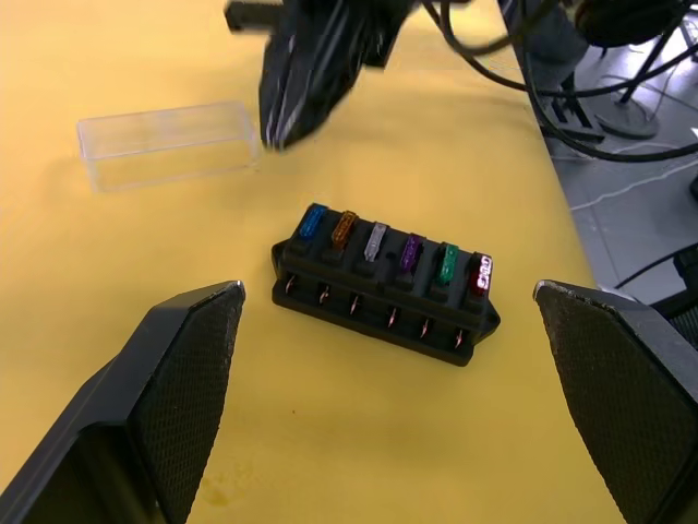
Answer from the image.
- the camera and the point at (x=374, y=226) less than 13 cm apart?
- no
- If I drew a straight line from the point at (x=509, y=116) to the point at (x=16, y=304), how long would it be?
- approximately 31.4 cm
- Report the depth value at the point at (x=509, y=116).
- approximately 31.1 cm
- Between the point at (x=51, y=346) and the point at (x=659, y=401), which is at greater depth?
- the point at (x=51, y=346)
- Estimate depth: the point at (x=16, y=304).
- approximately 17.7 cm
